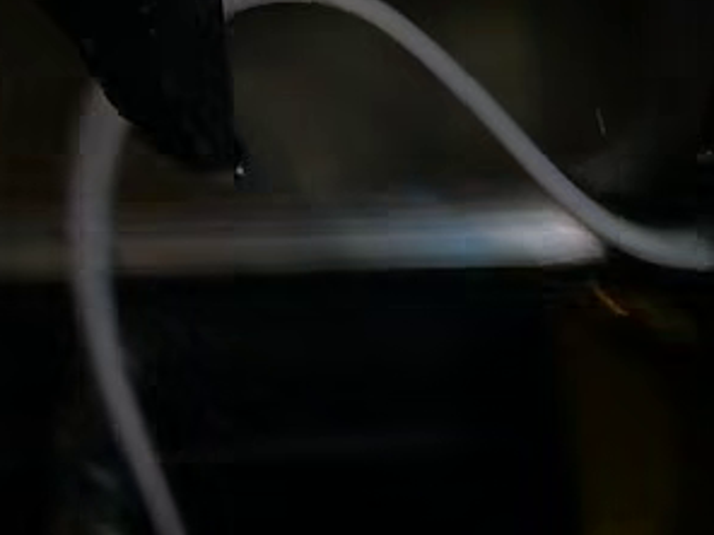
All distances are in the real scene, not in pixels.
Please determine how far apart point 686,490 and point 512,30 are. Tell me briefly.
The distance is about 9.7 inches.
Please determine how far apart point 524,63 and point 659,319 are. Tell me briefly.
The distance is about 6.0 inches.
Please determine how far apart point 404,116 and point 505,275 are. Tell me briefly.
The distance is about 3.7 inches.
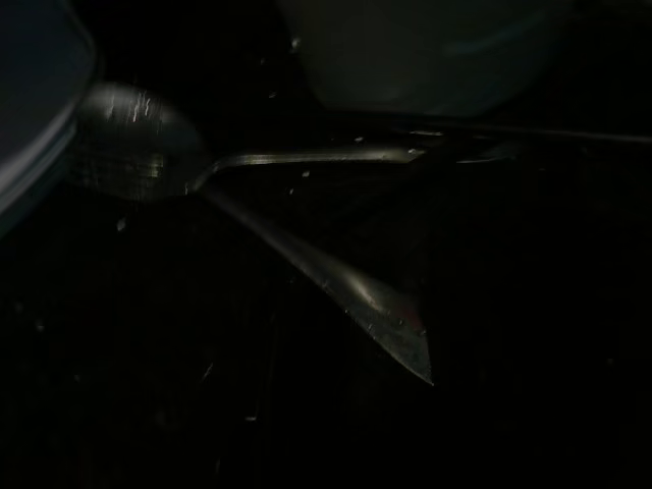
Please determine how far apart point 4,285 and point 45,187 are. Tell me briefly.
The distance is about 1.7 inches.
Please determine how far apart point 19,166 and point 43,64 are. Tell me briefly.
The distance is about 1.9 inches.
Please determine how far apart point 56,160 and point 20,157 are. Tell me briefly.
The distance is about 0.5 inches.
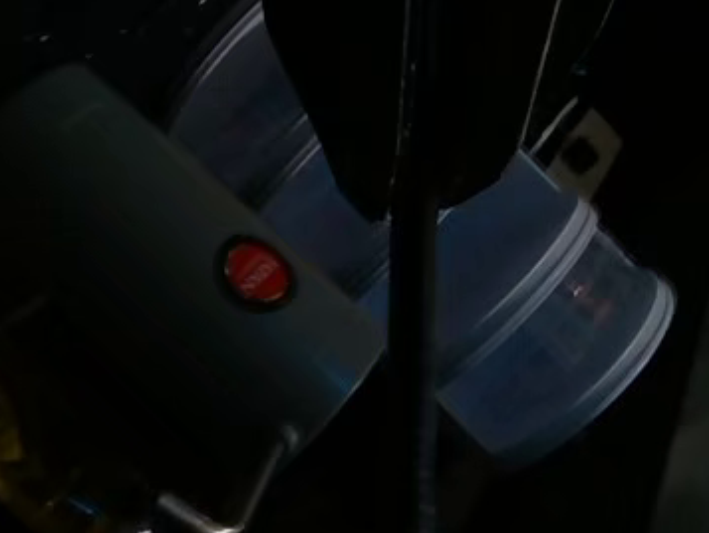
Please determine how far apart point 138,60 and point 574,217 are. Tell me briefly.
The distance is about 12.8 inches.
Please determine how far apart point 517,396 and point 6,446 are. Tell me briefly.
The distance is about 14.0 inches.
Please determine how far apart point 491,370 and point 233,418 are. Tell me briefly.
The distance is about 9.7 inches.
